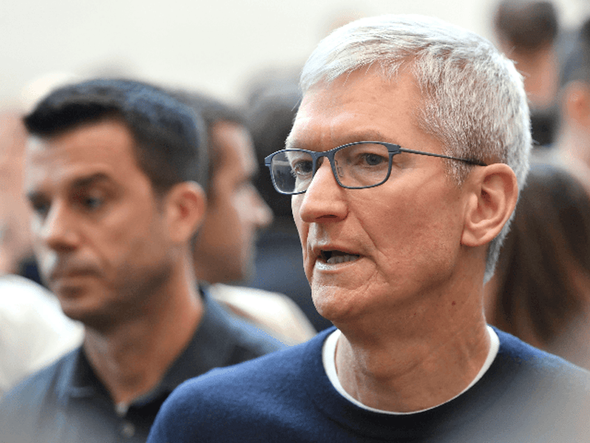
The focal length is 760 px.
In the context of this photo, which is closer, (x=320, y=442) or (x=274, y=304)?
(x=320, y=442)

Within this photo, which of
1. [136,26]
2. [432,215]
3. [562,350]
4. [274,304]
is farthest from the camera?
[136,26]

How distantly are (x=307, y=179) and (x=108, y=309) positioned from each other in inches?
41.2

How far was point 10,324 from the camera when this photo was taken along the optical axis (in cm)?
305

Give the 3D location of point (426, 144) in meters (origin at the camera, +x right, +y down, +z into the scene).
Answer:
(0.27, -0.16, 1.59)

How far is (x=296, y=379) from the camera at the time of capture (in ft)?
5.74

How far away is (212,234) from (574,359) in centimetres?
178

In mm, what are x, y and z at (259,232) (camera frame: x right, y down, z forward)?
(-181, 59, 3902)

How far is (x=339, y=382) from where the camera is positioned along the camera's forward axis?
1.73 m

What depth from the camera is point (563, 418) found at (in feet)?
5.20

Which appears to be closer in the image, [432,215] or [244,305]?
[432,215]

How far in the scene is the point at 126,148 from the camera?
8.34 feet

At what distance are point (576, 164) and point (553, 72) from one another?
1.48m

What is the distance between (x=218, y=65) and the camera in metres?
8.38

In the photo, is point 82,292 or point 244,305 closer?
point 82,292

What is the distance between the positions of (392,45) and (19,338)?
2.10 meters

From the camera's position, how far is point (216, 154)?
347 centimetres

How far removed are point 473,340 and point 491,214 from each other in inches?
11.2

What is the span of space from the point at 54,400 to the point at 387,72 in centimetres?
163

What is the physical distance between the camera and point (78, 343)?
116 inches

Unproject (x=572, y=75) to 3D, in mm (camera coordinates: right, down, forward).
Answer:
(1288, -677, 3527)

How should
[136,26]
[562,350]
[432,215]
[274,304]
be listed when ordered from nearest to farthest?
[432,215] → [562,350] → [274,304] → [136,26]

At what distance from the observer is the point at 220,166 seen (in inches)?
136
